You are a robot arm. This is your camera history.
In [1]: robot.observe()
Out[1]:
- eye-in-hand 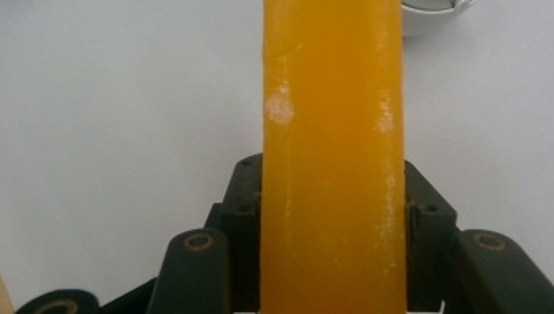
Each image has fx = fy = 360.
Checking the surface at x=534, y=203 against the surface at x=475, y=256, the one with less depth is the surface at x=475, y=256.
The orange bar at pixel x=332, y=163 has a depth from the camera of 7 centimeters.
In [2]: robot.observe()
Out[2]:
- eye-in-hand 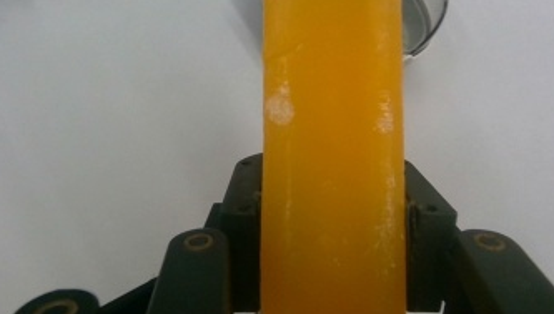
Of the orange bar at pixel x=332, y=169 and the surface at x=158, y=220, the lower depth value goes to the orange bar at pixel x=332, y=169.
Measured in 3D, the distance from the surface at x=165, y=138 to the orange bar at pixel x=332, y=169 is 18 centimeters.
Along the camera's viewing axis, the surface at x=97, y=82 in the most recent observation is 24 centimeters out.
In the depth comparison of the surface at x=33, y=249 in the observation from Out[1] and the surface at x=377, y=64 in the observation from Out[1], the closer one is the surface at x=377, y=64 in the observation from Out[1].
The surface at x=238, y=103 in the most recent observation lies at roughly 24 centimeters from the camera.
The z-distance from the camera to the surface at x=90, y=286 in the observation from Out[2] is 22 centimeters.
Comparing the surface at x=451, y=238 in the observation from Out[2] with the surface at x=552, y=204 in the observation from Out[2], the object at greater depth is the surface at x=552, y=204 in the observation from Out[2].
